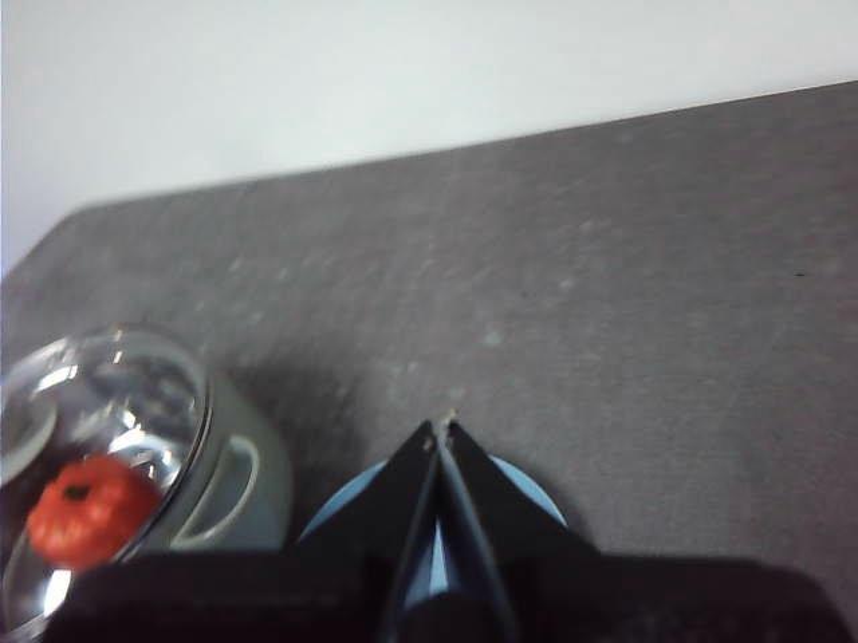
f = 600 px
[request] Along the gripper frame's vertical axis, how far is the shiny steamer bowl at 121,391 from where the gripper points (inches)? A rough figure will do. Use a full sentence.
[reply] The up/down offset of the shiny steamer bowl at 121,391 from the tool axis, in the gripper's frame, is 6 in down.
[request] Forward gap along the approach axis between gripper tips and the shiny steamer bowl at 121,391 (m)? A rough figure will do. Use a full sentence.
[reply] Along the tool axis, the shiny steamer bowl at 121,391 sits beyond the tool tip by 0.30 m.
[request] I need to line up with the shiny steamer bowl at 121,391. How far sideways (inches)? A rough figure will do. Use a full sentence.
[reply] Seen from the wrist camera, the shiny steamer bowl at 121,391 is offset from the fingertips by 10 in left.
